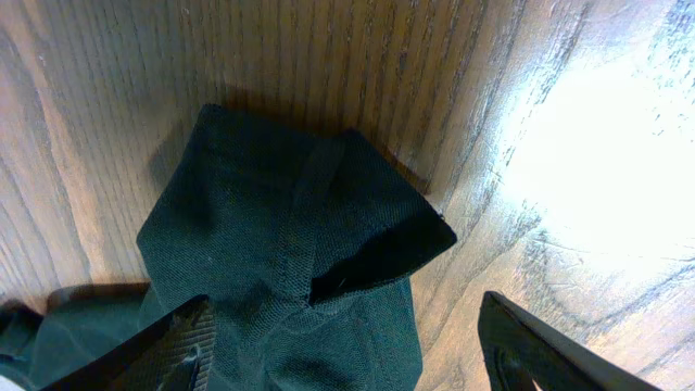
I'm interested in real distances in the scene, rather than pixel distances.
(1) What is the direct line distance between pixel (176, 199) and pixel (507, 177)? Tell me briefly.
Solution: Estimated: 107 millimeters.
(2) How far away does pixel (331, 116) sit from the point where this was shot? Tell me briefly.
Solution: Estimated at 114 millimeters.
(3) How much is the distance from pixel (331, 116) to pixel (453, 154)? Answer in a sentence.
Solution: They're about 41 millimeters apart.
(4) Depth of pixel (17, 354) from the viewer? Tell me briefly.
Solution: Maybe 231 millimeters.
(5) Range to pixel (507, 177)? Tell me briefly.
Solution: 111 millimeters, roughly.
